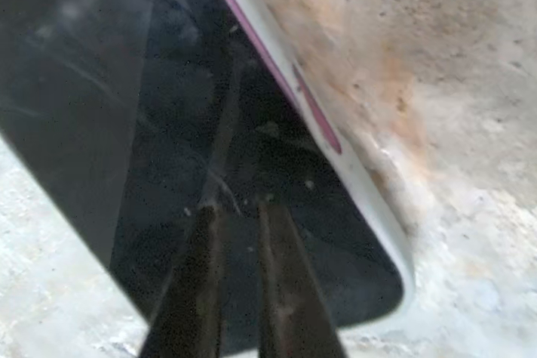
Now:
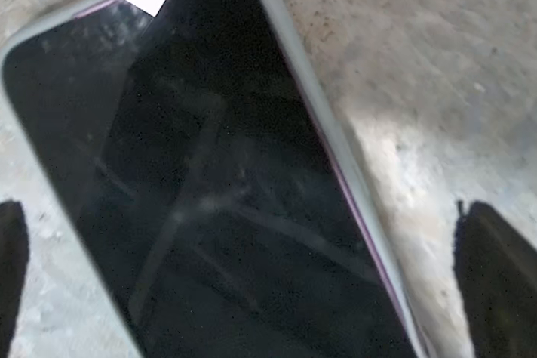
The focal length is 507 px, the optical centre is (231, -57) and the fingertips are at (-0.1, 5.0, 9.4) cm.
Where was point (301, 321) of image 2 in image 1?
[194, 129]
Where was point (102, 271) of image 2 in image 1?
[0, 123]
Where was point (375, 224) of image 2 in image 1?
[258, 9]
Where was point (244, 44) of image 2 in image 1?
out of view
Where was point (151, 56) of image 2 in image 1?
out of view
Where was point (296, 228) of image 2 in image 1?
[166, 19]
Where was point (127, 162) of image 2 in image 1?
out of view
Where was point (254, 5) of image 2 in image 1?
out of view
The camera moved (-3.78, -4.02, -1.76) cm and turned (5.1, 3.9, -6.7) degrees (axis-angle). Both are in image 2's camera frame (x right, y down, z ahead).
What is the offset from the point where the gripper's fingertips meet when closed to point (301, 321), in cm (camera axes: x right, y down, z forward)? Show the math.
Same point in image 1: (194, 129)
Lens distortion: small
Corrected for the turn = (194, 129) rotated by (-5.1, -3.9, 6.7) degrees = (132, 176)
Shift in x = 132 - 301 = -169 px
Pixels from centre = 132 - 231 = -99 px
Depth = (focal length * move right - pixels from centre * move ahead) / shift = (507 * (-3.78) - (-99) * (-1.76)) / (-169) = (-1916.46 - 174.24) / (-169) = -2090.7 / (-169) = 12.4 cm
Right of the camera ~ 1.8 cm
Down from the camera ~ 8.6 cm
From the fingertips = (right, down, depth) - fingertips = (1.8, 8.6, 12.4) - (-0.1, 5.0, 9.4) = (1.9, 3.6, 3.0) cm
If I closed now, would that point be between the fingertips? no
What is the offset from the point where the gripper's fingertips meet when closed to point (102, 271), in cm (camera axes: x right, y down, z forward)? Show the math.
Same point in image 1: (0, 123)
Lens distortion: small
Corrected for the turn = (0, 123) rotated by (-5.1, -3.9, 6.7) degrees = (-76, 150)
Shift in x = -76 - 102 = -178 px
Pixels from centre = -76 - 231 = -307 px
Depth = (focal length * move right - pixels from centre * move ahead) / shift = (507 * (-3.78) - (-307) * (-1.76)) / (-178) = (-1916.46 - 540.32) / (-178) = -2456.78 / (-178) = 13.8 cm
Right of the camera ~ -3.5 cm
Down from the camera ~ 8.3 cm
From the fingertips = (right, down, depth) - fingertips = (-3.5, 8.3, 13.8) - (-0.1, 5.0, 9.4) = (-3.4, 3.3, 4.4) cm
If I closed now, would that point be between the fingertips? no
